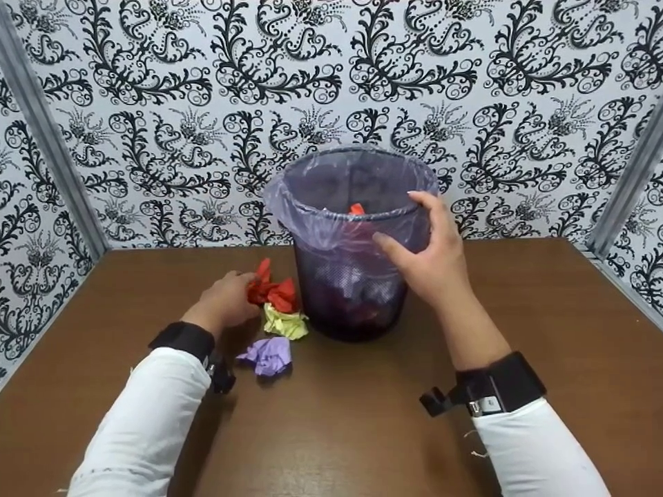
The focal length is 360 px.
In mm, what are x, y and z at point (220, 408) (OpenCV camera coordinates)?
(-164, 236, 526)

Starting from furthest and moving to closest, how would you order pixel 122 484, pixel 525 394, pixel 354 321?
pixel 354 321 → pixel 525 394 → pixel 122 484

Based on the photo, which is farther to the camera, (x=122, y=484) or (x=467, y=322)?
(x=467, y=322)

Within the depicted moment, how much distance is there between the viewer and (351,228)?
452 mm

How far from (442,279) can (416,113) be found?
15.06 inches

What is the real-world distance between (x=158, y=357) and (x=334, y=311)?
282mm

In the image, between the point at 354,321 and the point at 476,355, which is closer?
the point at 476,355

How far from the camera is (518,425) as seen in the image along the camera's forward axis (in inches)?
15.25

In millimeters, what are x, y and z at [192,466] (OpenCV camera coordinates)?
(-182, 285, 462)

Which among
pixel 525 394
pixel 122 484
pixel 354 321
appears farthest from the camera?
pixel 354 321

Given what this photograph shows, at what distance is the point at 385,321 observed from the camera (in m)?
0.634

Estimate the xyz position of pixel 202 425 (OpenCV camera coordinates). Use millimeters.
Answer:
(-185, 254, 507)

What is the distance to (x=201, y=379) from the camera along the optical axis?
44.2 centimetres

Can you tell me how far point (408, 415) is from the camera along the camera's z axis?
0.521m

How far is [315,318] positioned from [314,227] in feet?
0.806

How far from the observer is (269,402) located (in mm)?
535

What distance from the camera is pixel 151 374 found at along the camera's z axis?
15.58 inches

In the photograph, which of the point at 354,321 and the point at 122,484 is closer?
the point at 122,484

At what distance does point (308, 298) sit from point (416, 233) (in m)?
0.245

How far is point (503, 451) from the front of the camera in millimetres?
391

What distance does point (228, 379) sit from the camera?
50.0 cm

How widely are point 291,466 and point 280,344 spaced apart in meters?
0.171

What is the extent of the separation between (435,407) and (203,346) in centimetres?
29.7
